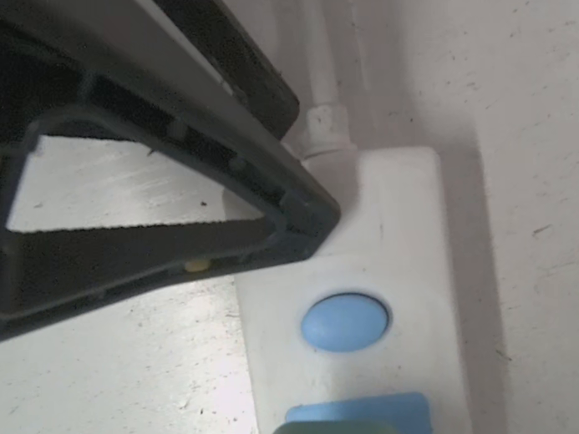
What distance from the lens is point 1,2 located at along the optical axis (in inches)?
2.59

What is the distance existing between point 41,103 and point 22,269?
3.4 cm

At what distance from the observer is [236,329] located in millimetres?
159

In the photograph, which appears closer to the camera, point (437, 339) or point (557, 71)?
point (437, 339)

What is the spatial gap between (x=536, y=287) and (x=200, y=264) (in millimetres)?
87

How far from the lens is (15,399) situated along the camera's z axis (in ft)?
0.566

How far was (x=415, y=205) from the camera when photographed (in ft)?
0.404

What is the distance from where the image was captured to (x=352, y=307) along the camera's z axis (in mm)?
121

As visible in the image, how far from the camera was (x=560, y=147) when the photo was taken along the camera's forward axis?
144mm

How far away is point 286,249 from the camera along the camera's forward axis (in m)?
0.122

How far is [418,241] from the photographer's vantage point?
0.401 ft

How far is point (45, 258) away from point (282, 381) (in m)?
0.055

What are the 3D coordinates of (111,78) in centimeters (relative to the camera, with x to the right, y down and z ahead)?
(-2.2, -1.6, 7.6)

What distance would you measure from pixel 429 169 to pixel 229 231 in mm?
46

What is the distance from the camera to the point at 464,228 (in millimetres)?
147

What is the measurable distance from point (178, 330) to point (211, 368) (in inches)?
0.57

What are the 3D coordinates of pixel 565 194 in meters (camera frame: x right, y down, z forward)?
(0.071, -0.005, 0.143)

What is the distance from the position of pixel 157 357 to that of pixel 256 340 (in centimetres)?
5.1

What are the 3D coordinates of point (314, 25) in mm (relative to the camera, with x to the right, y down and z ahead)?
(8, -46, 157)

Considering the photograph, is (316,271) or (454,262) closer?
(316,271)

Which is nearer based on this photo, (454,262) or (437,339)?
(437,339)
